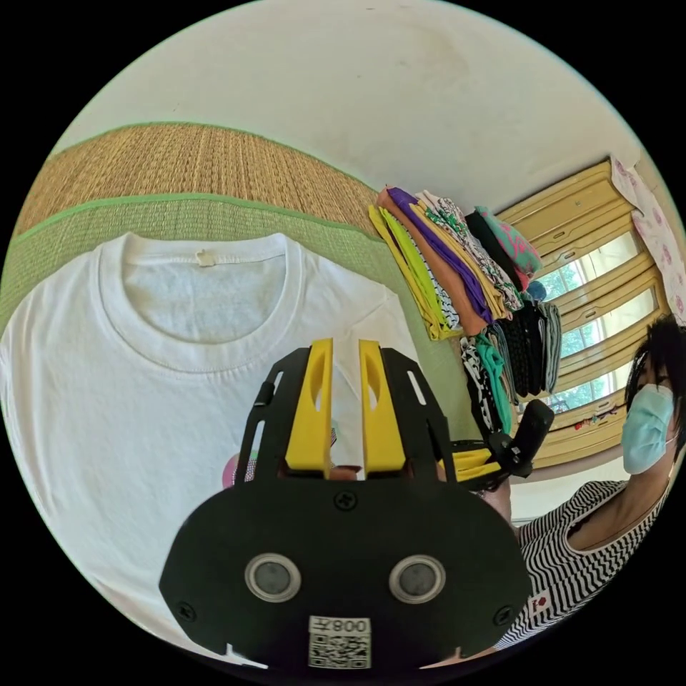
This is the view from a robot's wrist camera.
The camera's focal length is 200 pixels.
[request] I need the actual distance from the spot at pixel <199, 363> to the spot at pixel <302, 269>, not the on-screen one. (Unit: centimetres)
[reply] 16.2 centimeters
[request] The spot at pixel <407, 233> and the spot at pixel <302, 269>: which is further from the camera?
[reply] The spot at pixel <407, 233>
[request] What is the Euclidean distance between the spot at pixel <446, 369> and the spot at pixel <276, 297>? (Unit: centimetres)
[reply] 41.3 centimeters
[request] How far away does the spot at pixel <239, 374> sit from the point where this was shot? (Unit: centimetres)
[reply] 15.9 centimeters
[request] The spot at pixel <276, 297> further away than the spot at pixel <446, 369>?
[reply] No
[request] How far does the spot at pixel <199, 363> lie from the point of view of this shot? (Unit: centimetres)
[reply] 13.8 centimeters
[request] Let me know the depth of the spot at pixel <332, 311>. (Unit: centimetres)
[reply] 25.7 centimeters
